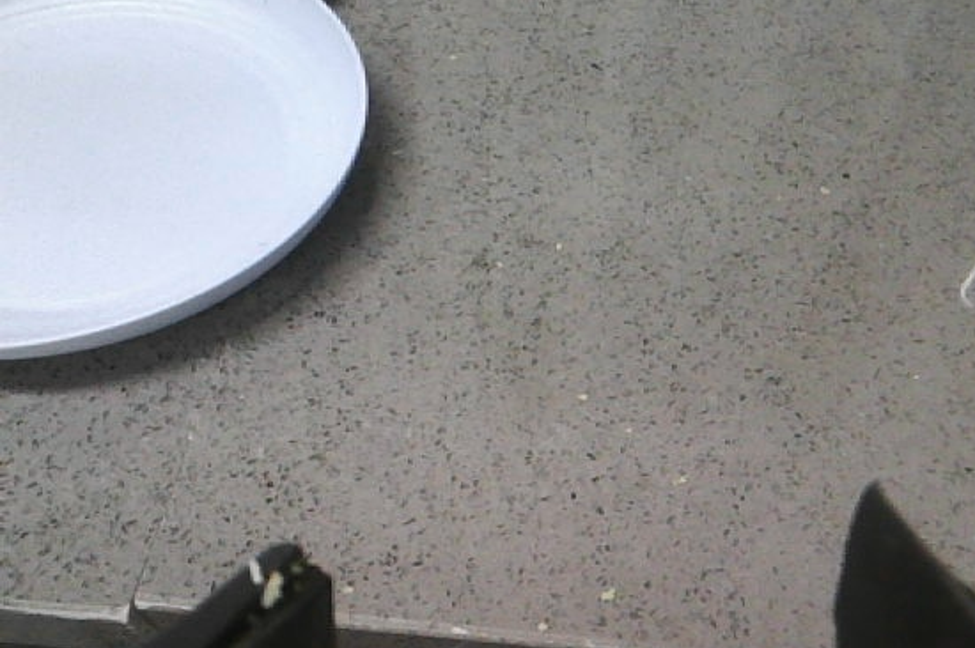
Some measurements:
How much does the wrist need to advance for the fingertips to be even with the plate @ x=183, y=94 in cm? Format: JSON
Answer:
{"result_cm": 29.6}
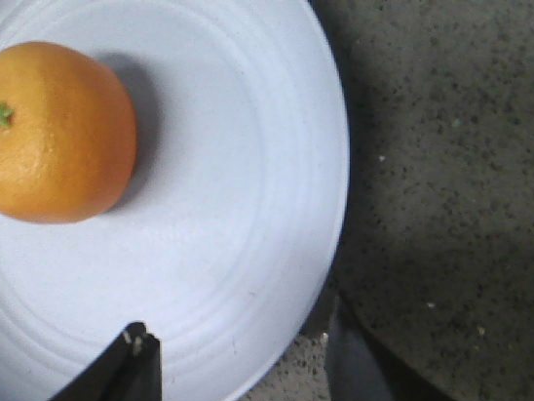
How much does the wrist need to advance for the fingertips to be even with the plate @ x=212, y=251 in cm? Format: JSON
Answer:
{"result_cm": 10.1}
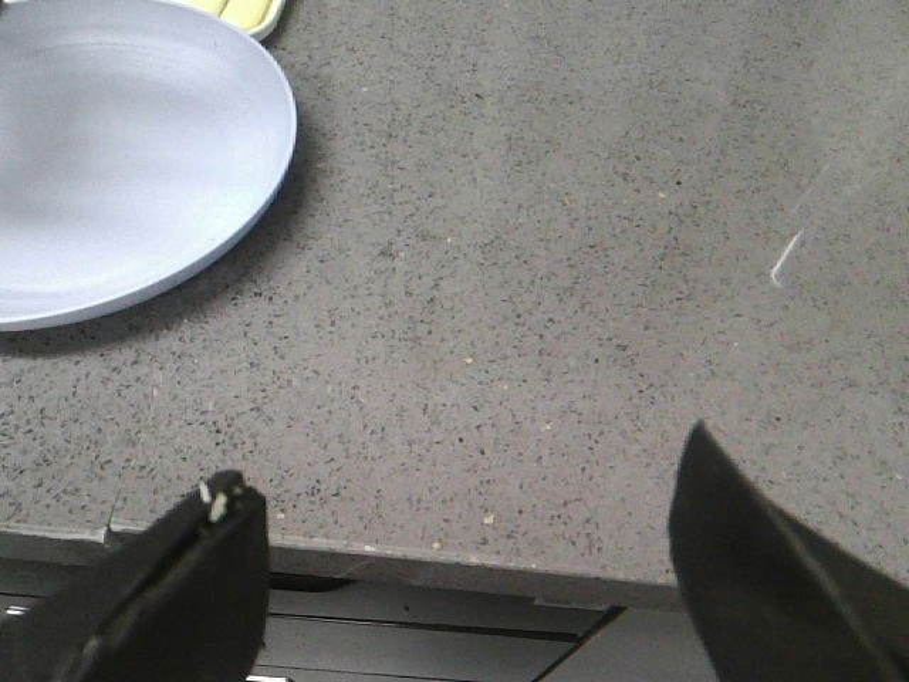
How much does the wrist need to advance for the fingertips to be even with the plate @ x=149, y=117 in cm? Format: JSON
Answer:
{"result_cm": 29.8}
